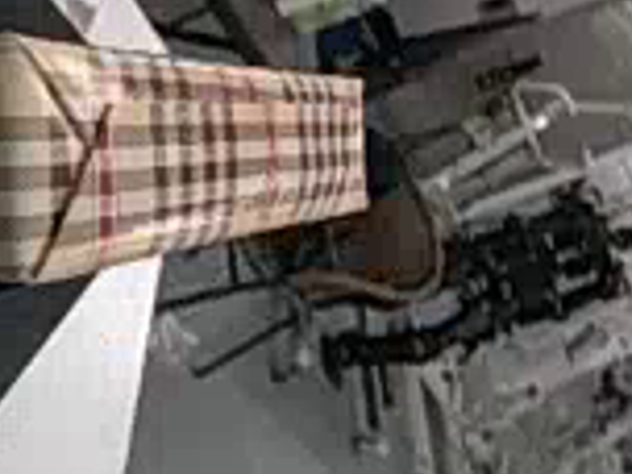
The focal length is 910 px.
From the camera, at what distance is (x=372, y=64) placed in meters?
4.802

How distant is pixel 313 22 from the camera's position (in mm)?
1760

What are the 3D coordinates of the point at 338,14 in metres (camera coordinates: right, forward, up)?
(0.048, 1.754, 0.436)

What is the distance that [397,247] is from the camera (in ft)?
7.720

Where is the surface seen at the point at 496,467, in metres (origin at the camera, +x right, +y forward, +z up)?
(1.088, 5.390, -1.369)

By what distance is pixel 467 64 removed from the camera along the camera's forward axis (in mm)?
4815

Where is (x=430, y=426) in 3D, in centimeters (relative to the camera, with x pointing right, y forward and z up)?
(57.6, 448.8, -92.4)

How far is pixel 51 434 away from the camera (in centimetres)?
61.9

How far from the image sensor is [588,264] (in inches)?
124.91

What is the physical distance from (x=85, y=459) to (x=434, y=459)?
13.158ft

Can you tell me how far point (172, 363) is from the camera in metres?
2.666

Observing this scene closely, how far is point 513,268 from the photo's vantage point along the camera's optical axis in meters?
3.257

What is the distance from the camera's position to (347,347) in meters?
3.542

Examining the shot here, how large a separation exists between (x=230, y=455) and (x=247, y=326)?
0.504m
